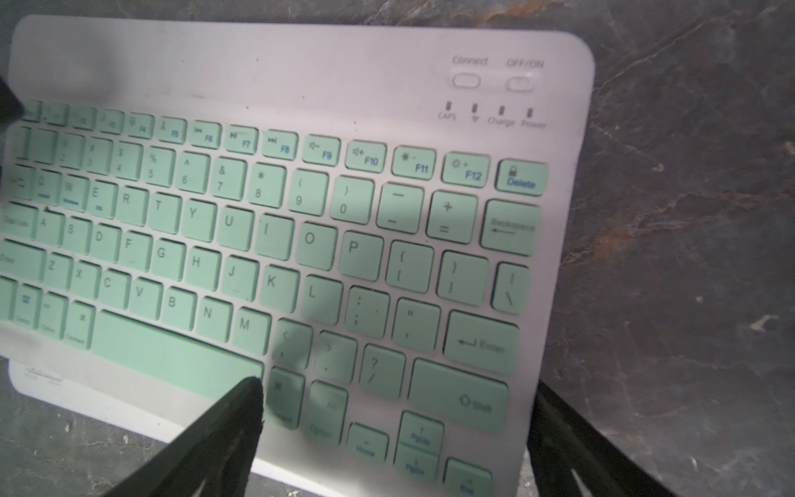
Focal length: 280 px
The approach-axis offset between the TCP and the mint green keypad at [352, 197] is 1.2 in.
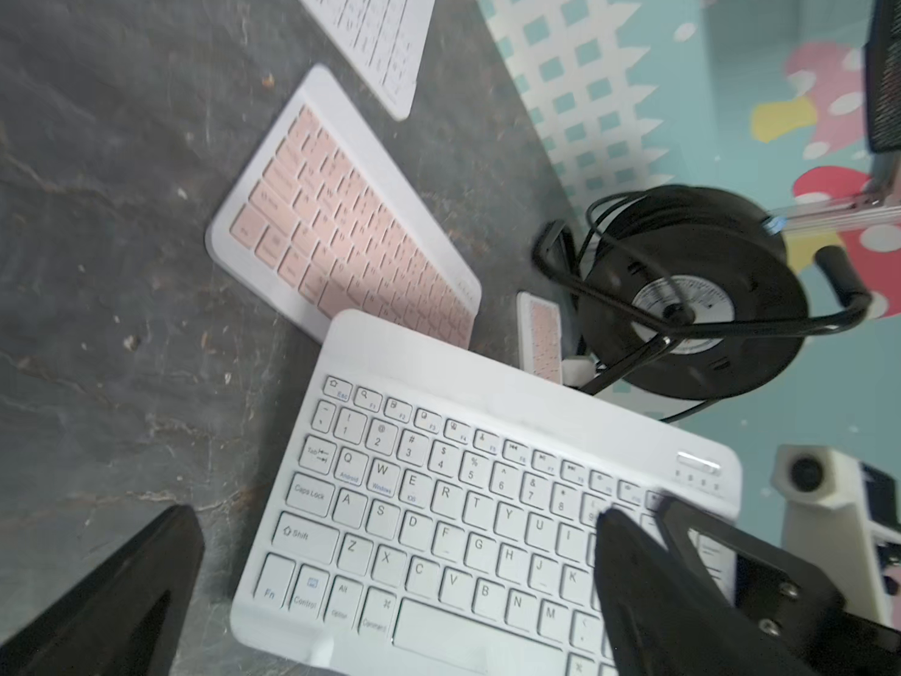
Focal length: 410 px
The approach-axis offset between the TCP and the pink keypad at [316, 223] is 7.3 in.
